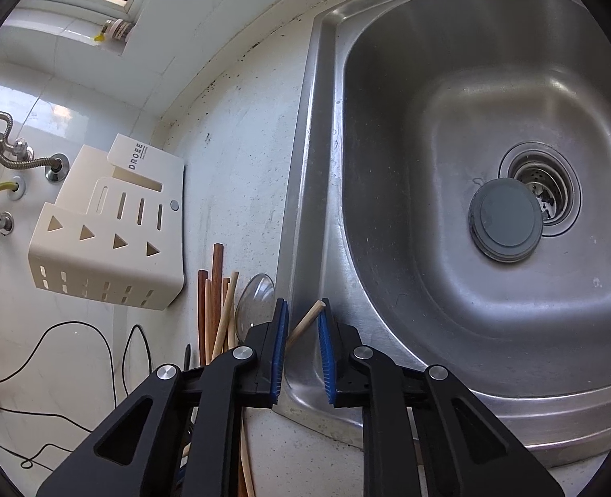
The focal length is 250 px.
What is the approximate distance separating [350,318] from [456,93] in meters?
0.288

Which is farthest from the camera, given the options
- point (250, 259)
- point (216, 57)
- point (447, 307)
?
point (216, 57)

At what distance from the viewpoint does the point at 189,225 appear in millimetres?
257

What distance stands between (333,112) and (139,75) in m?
0.493

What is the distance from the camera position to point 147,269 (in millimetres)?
198

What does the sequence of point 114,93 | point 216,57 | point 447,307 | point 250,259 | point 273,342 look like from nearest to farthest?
1. point 273,342
2. point 250,259
3. point 447,307
4. point 216,57
5. point 114,93

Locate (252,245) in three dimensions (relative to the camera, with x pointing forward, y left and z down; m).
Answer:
(0.173, 0.037, -0.002)

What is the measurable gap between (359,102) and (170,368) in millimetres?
208

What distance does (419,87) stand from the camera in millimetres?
221

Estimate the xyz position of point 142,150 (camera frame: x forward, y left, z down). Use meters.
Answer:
(0.259, 0.217, -0.131)

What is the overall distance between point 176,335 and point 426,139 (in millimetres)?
357

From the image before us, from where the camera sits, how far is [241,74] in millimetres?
289

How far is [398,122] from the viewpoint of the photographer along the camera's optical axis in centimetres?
22.6

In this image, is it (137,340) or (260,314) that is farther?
(137,340)

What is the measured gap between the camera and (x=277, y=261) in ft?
0.504

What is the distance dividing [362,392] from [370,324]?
0.176 ft

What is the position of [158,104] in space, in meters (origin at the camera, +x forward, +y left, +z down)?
(0.443, 0.351, -0.346)

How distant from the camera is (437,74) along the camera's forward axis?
0.205 meters

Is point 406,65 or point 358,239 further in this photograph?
point 406,65

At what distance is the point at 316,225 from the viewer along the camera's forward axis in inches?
5.61

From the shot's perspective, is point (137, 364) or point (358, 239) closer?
point (358, 239)

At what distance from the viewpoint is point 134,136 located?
1.458 ft

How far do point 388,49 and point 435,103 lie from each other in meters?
0.094
